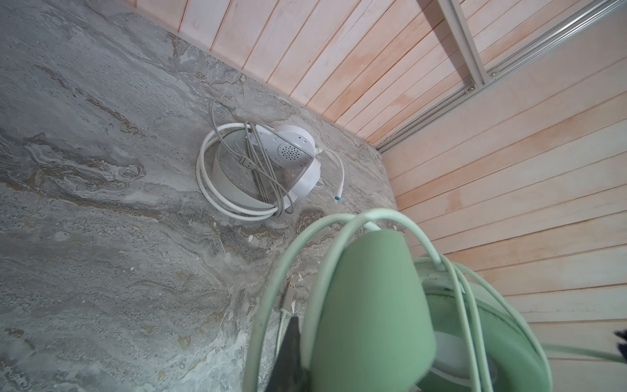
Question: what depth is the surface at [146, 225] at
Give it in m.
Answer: 0.281 m

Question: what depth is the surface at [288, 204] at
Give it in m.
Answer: 0.379 m

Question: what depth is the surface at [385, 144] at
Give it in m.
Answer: 0.924 m

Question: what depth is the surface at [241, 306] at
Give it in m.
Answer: 0.323 m

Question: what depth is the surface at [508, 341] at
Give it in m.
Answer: 0.132 m

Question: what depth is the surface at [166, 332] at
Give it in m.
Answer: 0.256 m

